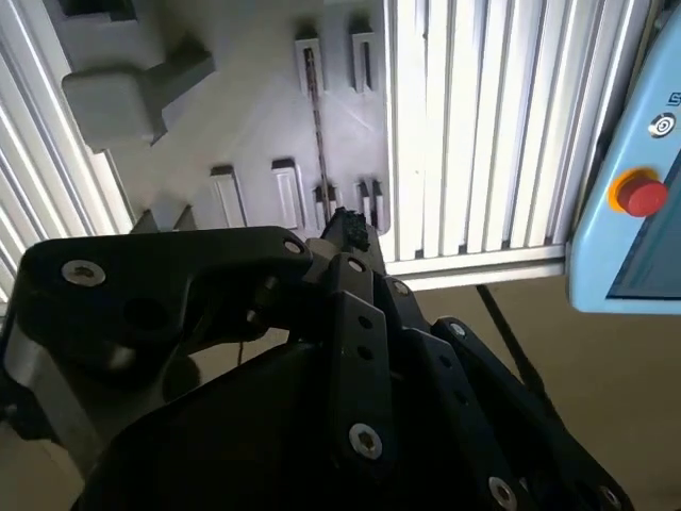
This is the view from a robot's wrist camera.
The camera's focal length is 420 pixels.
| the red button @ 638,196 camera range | 30 cm |
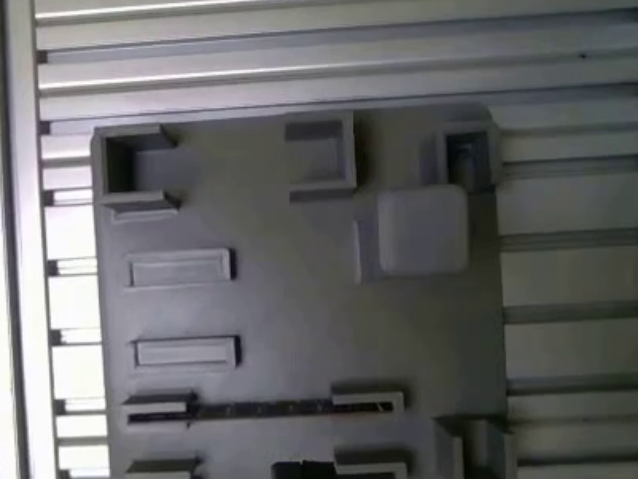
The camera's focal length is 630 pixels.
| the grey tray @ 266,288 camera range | 34 cm |
